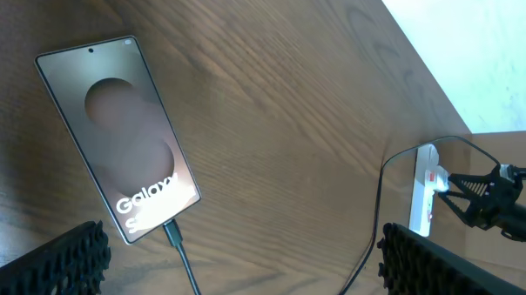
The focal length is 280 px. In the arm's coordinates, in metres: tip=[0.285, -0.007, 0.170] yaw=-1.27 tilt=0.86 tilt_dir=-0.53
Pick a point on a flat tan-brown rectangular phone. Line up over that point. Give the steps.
Flat tan-brown rectangular phone: pixel (118, 138)
Where the gripper would land: (105, 192)
Error right in the image ≈ 0.007 m
Error up in the image ≈ 0.045 m
Image right, in the arm's axes = (cos(yaw), sin(yaw)) = (cos(-1.27), sin(-1.27)) = (0.296, -0.955)
Image up, in the arm's axes = (-sin(yaw), cos(yaw)) = (0.955, 0.296)
Move = error right * image right + error up * image up = 0.007 * (0.296, -0.955) + 0.045 * (0.955, 0.296) = (0.045, 0.007) m
Target = tip + move = (0.285, -0.007) + (0.045, 0.007) = (0.330, 0.000) m
Length of the move = sqrt(0.045^2 + 0.007^2) = 0.046 m
Lined up to begin with (within 0.02 m)? 0.046 >= 0.02, so no
